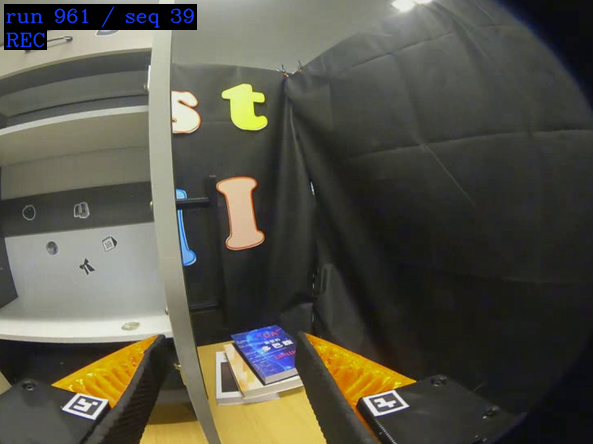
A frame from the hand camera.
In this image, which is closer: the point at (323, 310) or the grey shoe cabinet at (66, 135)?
grey shoe cabinet at (66, 135)
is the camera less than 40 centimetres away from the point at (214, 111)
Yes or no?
No.
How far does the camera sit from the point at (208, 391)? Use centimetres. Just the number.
57.8
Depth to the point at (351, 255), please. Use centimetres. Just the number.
94.6
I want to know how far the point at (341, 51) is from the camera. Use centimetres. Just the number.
77.5
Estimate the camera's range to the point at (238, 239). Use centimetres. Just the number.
97.6
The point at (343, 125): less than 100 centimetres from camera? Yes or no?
Yes.
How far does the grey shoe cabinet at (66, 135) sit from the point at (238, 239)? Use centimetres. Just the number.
74.7
